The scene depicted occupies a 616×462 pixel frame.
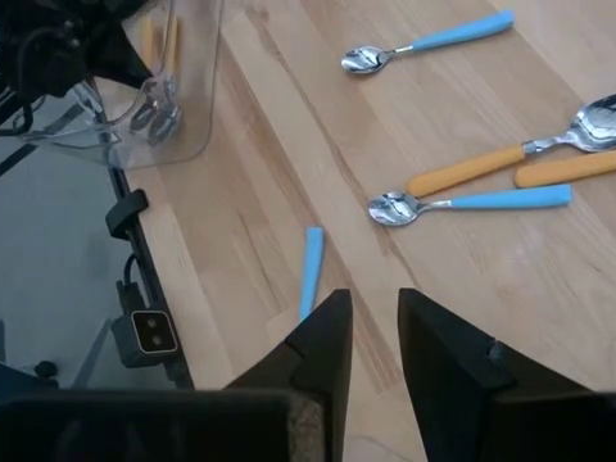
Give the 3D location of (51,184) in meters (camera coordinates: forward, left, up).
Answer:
(1.900, 1.134, 0.208)

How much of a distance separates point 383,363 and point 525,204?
16.9 cm

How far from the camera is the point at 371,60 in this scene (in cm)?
39.1

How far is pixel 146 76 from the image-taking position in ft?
1.562

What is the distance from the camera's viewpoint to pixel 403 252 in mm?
347

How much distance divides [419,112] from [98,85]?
438 millimetres

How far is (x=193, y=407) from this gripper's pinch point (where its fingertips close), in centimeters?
7.8

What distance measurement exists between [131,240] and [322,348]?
45.4 centimetres

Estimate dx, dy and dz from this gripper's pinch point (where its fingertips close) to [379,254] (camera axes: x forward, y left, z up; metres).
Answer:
(0.248, -0.045, -0.001)

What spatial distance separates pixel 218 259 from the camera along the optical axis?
423mm

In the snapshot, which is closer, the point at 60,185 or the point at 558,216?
the point at 558,216

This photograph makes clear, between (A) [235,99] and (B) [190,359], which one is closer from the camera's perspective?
(B) [190,359]

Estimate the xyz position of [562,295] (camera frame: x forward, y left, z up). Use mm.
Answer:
(291, -187, -48)

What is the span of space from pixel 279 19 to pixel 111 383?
1453 mm

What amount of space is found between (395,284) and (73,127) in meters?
0.477

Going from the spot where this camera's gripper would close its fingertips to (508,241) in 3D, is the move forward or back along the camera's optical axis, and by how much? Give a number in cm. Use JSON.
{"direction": "forward", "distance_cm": 20.6}

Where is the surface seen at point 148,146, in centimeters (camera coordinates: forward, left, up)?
(49.6, 18.6, 9.8)

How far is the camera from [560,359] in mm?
283

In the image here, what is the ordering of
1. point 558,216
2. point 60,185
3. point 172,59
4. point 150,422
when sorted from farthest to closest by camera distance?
point 60,185
point 172,59
point 558,216
point 150,422

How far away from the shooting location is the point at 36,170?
6.478 feet

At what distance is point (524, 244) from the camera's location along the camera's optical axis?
310 mm

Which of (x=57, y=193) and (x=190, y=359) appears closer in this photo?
(x=190, y=359)

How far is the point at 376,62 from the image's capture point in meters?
0.391

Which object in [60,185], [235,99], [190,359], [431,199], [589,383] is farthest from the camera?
[60,185]

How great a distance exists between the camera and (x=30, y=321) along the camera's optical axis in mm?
1752

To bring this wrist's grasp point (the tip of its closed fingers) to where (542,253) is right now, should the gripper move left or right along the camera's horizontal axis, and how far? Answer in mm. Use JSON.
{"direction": "right", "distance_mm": 161}

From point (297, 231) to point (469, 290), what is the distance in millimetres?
163
